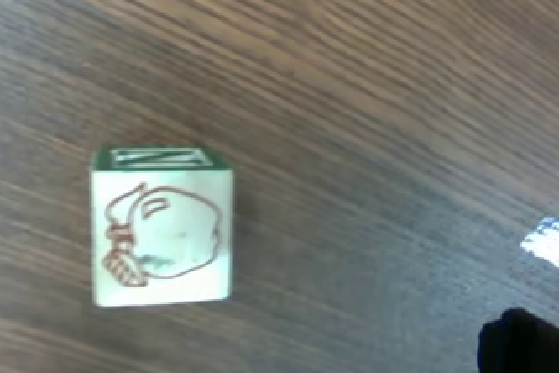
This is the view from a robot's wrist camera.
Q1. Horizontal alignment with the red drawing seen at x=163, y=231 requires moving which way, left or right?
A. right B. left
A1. B.

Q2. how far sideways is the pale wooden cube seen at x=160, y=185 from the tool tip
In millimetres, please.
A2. 16 mm left.

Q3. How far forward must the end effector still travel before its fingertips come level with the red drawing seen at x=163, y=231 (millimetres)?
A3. 26 mm.

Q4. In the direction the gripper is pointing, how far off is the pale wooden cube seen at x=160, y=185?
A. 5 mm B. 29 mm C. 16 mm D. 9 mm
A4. B.

